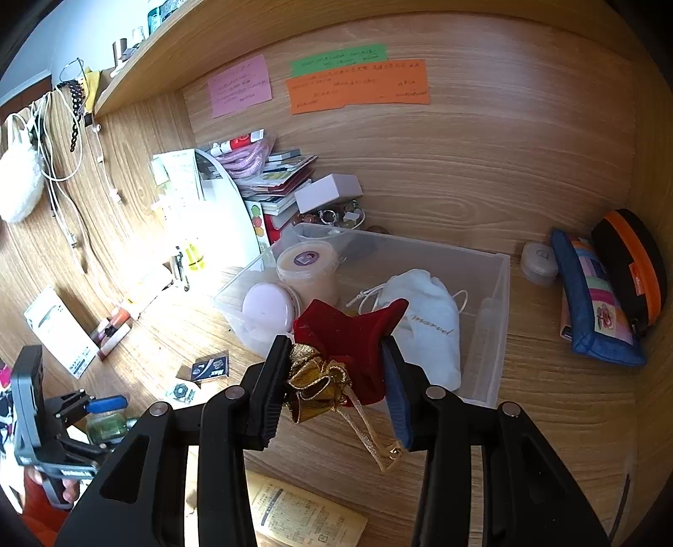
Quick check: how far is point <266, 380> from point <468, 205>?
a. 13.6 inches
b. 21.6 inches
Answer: a. 13.6 inches
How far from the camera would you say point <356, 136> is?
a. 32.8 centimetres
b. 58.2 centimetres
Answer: a. 32.8 centimetres
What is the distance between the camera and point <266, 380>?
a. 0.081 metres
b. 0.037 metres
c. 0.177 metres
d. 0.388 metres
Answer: a. 0.081 metres
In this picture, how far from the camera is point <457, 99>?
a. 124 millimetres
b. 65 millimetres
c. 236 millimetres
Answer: c. 236 millimetres
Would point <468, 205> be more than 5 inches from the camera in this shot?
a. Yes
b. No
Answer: a. Yes
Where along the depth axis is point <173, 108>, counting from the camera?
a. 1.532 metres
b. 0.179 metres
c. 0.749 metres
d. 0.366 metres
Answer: d. 0.366 metres
